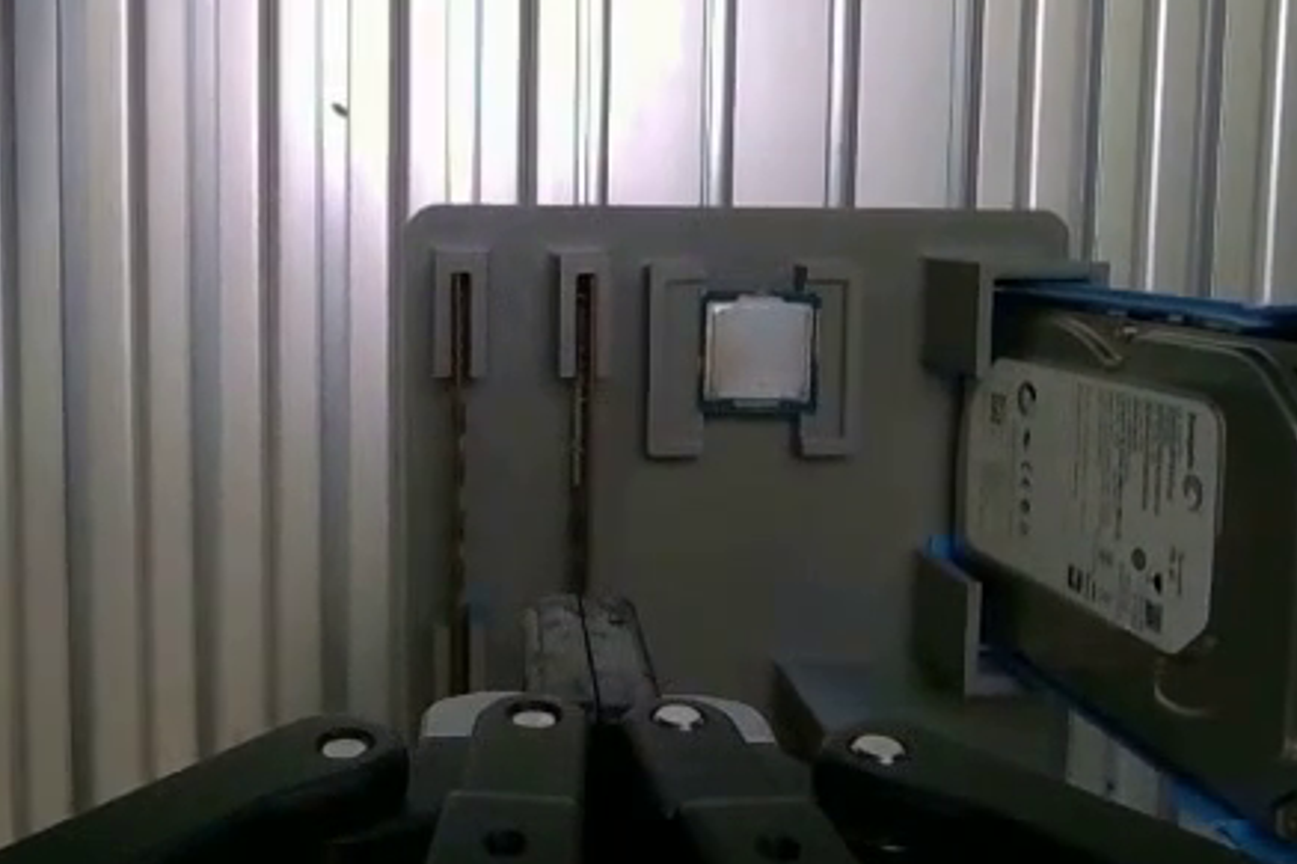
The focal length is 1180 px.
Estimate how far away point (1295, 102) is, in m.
0.37
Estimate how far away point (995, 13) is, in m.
0.36
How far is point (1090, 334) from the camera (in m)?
0.29
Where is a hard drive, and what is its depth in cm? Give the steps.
Pixel: (1173, 565)
Edges: (1162, 762), (1200, 321)
Size in pixels = √((1200 - 1162)² + (762 - 321)²) = 443 px
Physical size ≈ 10.0 cm
Depth = focal length · physical size / size in pixels = 1180 · 10.0 / 443 = 26.6 cm
